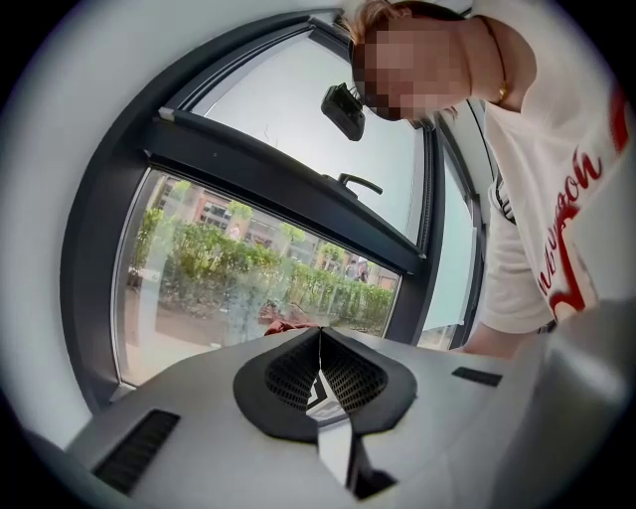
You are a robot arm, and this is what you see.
closer: pixel x=436, y=305 or pixel x=317, y=237:
pixel x=317, y=237
pixel x=310, y=236 camera distance:
426 millimetres
measured depth of pixel x=314, y=257:
442 millimetres
